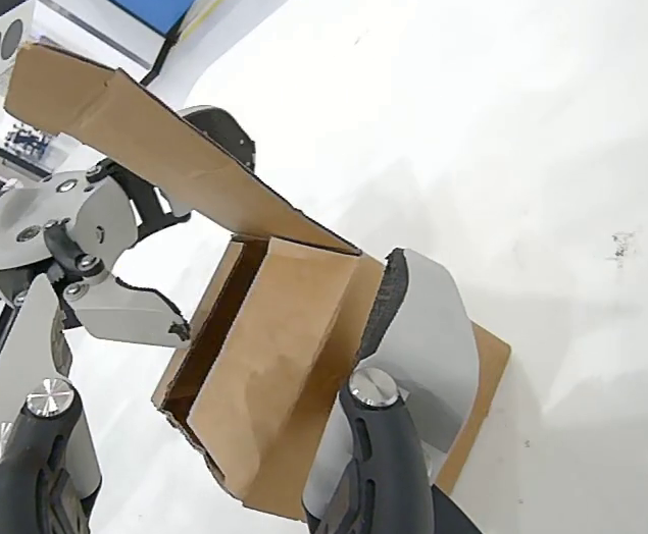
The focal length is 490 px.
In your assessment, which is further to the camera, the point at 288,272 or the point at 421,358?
the point at 288,272

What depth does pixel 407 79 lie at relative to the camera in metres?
0.305

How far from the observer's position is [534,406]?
0.571 feet

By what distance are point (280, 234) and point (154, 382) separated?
28.3 centimetres

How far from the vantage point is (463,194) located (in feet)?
0.773

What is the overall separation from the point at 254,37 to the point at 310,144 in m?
0.275

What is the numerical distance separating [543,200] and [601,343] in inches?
2.40

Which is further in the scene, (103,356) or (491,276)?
(103,356)

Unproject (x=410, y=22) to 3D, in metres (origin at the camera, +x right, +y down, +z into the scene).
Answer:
(0.050, -0.153, 0.328)

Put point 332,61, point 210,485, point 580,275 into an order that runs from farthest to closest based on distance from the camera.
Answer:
1. point 332,61
2. point 210,485
3. point 580,275

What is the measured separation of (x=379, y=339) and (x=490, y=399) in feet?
0.327

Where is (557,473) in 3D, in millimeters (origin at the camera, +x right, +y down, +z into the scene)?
(67, 62, 160)

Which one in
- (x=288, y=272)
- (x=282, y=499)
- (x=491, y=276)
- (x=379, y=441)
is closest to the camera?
(x=379, y=441)

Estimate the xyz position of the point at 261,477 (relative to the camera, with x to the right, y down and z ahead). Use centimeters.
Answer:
(-1.9, 5.8, 13.2)

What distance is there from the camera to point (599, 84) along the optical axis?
0.208m

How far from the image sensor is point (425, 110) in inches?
11.11

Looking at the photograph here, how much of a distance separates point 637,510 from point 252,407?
10.6 centimetres

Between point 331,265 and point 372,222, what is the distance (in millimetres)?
123

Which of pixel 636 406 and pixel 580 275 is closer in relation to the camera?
pixel 636 406

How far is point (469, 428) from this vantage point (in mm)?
178

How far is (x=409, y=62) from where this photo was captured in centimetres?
31.2

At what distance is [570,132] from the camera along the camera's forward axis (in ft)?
0.686

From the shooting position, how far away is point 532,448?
0.551ft
